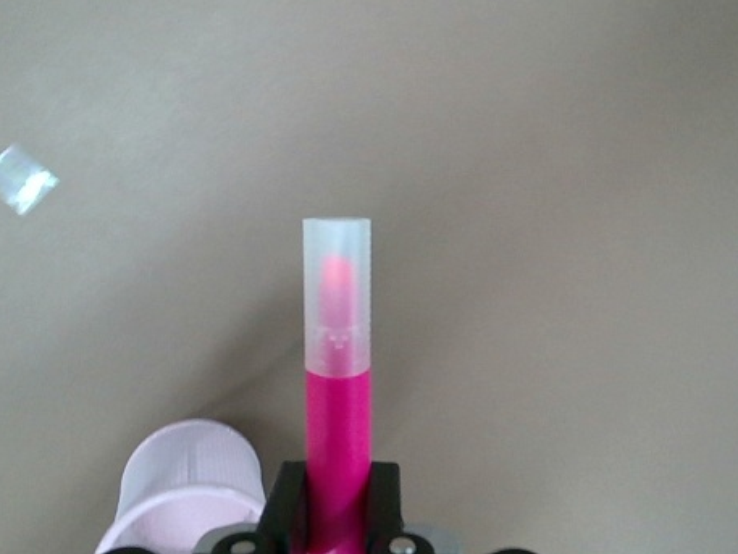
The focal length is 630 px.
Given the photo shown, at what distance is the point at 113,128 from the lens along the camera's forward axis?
1.133 ft

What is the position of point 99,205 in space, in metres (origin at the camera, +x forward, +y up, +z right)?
(0.349, 0.040, -0.150)

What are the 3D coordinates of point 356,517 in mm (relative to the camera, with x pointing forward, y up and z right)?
(151, -58, -3)

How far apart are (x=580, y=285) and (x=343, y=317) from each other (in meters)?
0.336

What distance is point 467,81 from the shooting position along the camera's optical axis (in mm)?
398

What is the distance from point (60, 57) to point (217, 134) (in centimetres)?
9.0

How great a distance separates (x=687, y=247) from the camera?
1.517ft

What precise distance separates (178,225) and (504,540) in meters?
0.315

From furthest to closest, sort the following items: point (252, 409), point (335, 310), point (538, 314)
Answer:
point (538, 314) → point (252, 409) → point (335, 310)

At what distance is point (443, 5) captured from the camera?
0.387 meters

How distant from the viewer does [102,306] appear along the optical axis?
0.357 m

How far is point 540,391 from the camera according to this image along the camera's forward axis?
17.47 inches

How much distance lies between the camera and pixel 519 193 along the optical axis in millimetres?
419

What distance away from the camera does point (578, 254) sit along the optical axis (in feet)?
1.436

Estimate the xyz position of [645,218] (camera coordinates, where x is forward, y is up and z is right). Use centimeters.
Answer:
(44.9, 4.2, 20.0)

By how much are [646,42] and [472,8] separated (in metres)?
0.134

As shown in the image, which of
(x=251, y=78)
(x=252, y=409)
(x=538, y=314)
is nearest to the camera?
(x=251, y=78)

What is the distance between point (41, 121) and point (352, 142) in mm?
173

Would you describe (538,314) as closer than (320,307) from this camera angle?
No

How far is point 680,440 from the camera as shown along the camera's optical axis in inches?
19.10

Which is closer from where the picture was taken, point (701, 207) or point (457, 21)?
point (457, 21)

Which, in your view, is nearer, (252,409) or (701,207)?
(252,409)

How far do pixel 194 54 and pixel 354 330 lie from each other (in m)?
0.266
